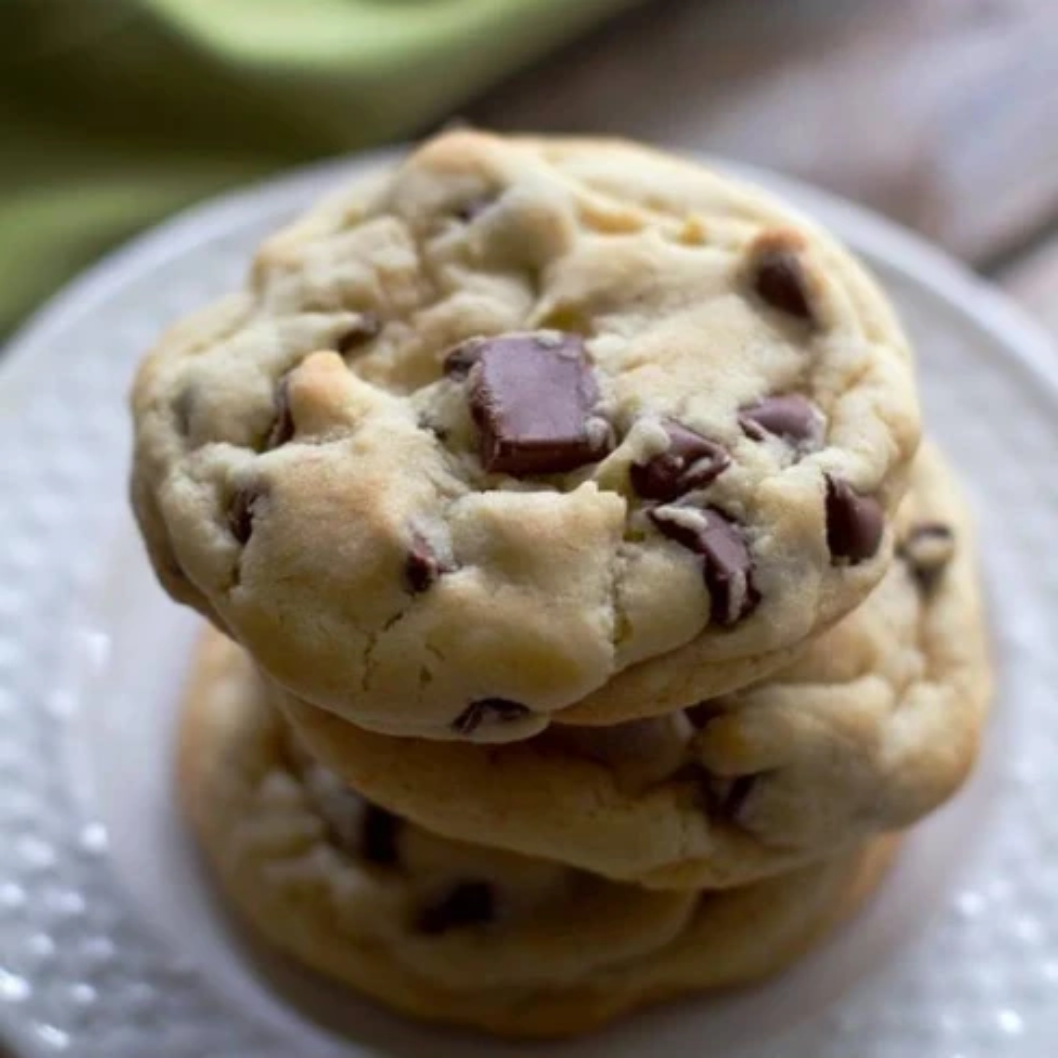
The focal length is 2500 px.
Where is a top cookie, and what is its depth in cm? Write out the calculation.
Location: (530, 439)
Endpoints: (133, 491), (913, 393)
Size in the image = √((913 - 133)² + (491 - 393)²) = 786 px
Physical size ≈ 8.4 cm
Depth = focal length × physical size / size in the image = 2500 × 8.4 / 786 = 26.7 cm
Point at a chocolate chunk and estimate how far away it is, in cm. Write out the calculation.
Location: (534, 404)
Endpoints: (501, 334), (566, 469)
Size in the image = √((566 - 501)² + (469 - 334)²) = 150 px
Physical size ≈ 1.6 cm
Depth = focal length × physical size / size in the image = 2500 × 1.6 / 150 = 26.7 cm
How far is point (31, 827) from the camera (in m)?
0.311
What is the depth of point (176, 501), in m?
0.268
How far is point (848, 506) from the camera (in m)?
0.263
